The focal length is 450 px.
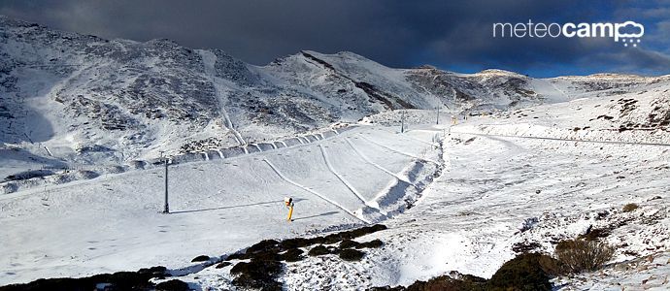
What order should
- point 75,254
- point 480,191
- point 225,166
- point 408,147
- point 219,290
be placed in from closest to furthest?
point 219,290
point 75,254
point 480,191
point 225,166
point 408,147

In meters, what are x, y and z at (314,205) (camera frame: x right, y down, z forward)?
(-1.69, 4.83, 36.38)

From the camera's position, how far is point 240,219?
31609 mm

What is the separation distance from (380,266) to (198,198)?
23918 mm

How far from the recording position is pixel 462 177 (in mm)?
42500

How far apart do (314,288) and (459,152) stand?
155 ft

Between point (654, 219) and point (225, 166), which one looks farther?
point (225, 166)

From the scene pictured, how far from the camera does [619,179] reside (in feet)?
90.4

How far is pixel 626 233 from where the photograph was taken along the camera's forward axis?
628 inches

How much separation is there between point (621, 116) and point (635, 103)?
19.1 feet

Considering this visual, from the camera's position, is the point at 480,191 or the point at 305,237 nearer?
the point at 305,237

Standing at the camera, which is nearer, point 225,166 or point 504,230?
point 504,230

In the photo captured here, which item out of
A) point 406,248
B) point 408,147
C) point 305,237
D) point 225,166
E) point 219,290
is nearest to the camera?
point 219,290

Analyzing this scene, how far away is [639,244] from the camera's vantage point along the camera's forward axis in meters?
14.6

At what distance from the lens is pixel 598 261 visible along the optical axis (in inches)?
525

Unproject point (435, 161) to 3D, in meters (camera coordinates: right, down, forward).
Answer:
(12.16, 1.94, 54.44)

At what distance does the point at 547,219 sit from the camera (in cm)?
2048

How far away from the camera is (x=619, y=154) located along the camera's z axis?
39.4m

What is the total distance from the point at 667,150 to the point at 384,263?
29.5 m

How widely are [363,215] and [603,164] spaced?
20.0 meters

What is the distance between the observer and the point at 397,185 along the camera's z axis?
41969mm

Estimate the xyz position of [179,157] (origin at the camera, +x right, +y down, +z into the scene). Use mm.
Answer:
(-16308, 1270, 47094)

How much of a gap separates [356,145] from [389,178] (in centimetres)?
2158
